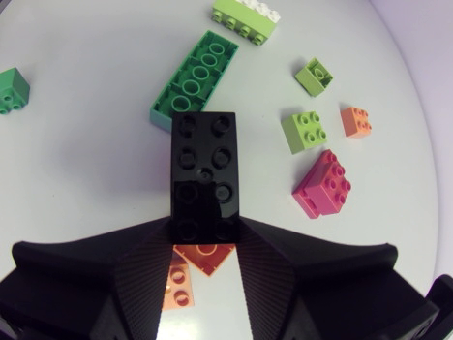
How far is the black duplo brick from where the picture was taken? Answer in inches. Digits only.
4

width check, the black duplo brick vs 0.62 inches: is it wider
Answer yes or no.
Yes

